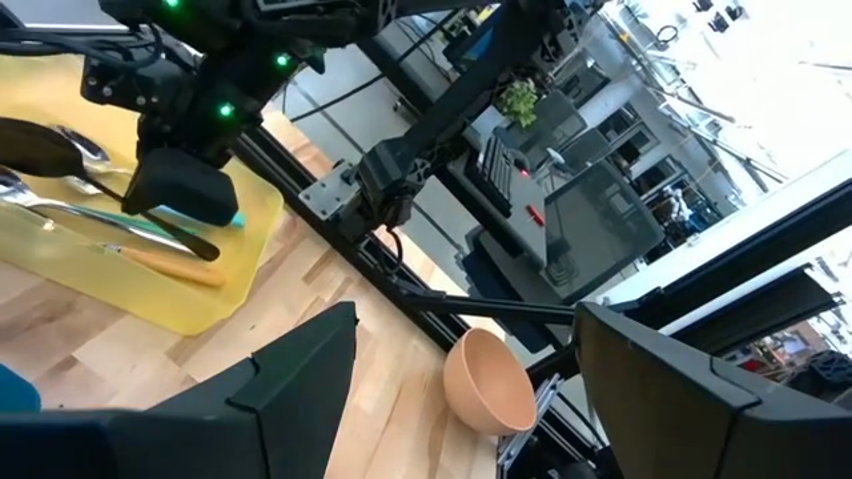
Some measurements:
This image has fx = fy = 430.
1. Estimate how much forward motion is left before the fingertips draw even with the black spoon.
A) 47.3cm
B) 195.6cm
C) 23.3cm
D) 96.2cm
C
2. To aim at the black spoon, where should the TCP go, across and up or down?
A) left 30.9cm, then up 0.9cm
B) right 30.9cm, then up 0.9cm
A
